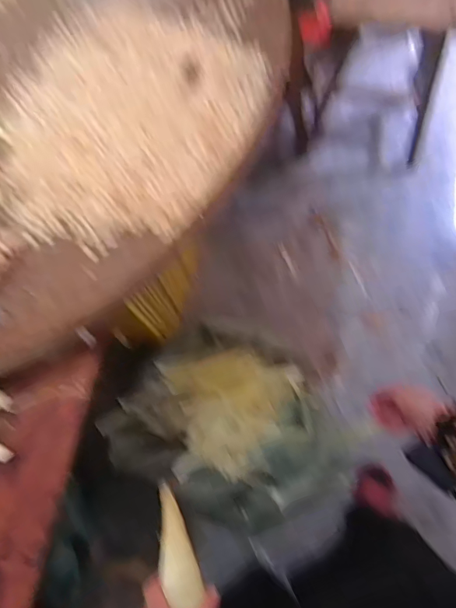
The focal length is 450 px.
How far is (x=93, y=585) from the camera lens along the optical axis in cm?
110.8

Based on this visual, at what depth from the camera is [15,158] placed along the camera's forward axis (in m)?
0.81

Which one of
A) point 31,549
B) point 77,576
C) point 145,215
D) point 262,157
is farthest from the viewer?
point 262,157

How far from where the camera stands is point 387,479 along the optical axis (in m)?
1.30

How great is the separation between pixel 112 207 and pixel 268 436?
2.238ft

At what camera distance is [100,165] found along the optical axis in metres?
0.80

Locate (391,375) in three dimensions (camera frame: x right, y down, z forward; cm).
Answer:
(49.2, 21.4, 136.4)

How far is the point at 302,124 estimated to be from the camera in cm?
149.0

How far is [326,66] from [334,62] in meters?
0.03

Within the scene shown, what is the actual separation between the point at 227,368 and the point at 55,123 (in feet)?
2.21

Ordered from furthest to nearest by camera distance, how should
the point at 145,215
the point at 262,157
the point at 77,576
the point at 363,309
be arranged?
the point at 262,157 → the point at 363,309 → the point at 77,576 → the point at 145,215

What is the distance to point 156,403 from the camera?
44.94 inches

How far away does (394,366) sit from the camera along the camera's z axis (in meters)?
1.36

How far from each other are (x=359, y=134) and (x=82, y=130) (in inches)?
43.21

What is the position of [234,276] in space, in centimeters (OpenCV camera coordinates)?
(2.0, -8.6, 140.7)

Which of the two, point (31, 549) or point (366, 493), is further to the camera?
point (366, 493)

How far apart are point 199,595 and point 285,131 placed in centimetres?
137.1

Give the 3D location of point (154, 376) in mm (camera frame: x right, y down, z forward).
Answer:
(-187, 185, 1151)

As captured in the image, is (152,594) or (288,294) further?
(288,294)

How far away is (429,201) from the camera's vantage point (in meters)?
1.51

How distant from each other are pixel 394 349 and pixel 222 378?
22.48 inches

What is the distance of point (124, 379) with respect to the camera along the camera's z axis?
1.15 m

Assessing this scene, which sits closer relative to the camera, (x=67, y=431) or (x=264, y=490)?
(x=67, y=431)
